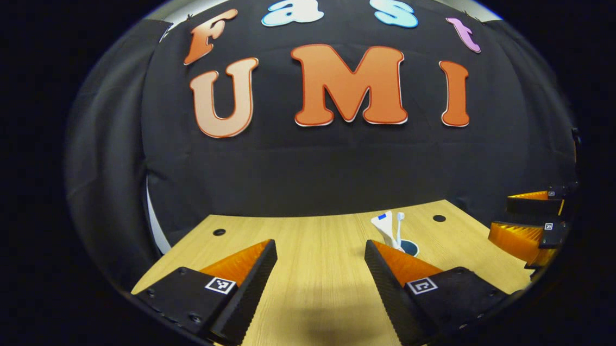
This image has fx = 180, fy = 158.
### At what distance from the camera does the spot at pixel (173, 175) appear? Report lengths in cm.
The camera is 54.0 centimetres from the spot at pixel (173, 175).

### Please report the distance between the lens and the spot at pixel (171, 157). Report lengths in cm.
About 51.4 centimetres from the camera.

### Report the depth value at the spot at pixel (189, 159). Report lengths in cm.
Maybe 51.6 centimetres.

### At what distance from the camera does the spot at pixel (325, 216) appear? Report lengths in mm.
Looks like 564 millimetres.

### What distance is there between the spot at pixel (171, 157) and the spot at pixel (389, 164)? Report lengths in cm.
I get 77.3 centimetres.

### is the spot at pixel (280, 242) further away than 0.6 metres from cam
Nope.

